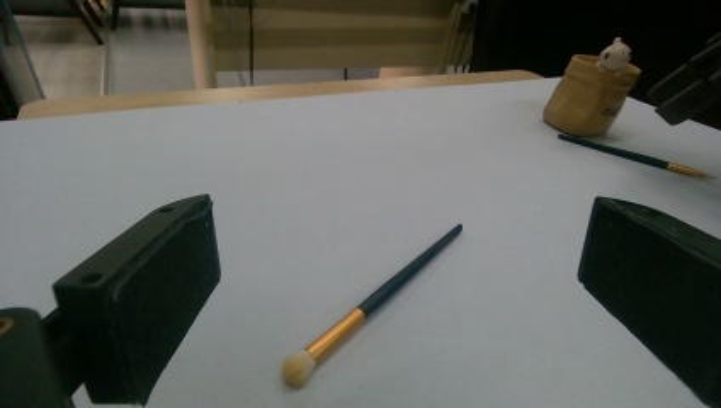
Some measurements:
I'm curious, is the tan holder cup narrower than 0.03 m? No
Okay, so there's the thinner dark brush near [633, 155]. Is the dark-handled makeup brush near [374, 303] farther from the camera than that, or closer? Closer
Moving the dark-handled makeup brush near [374, 303] toward the tan holder cup: is that a move to the left or to the right in this view? Right
What vertical direction in the picture is the thinner dark brush near [633, 155] from the dark-handled makeup brush near [374, 303], up or down? Up
If the dark-handled makeup brush near [374, 303] stays put, which way does the thinner dark brush near [633, 155] go to reach it, right or left? Left
To reach where the dark-handled makeup brush near [374, 303] sits, must the tan holder cup move closer to the camera or farther from the camera? Closer
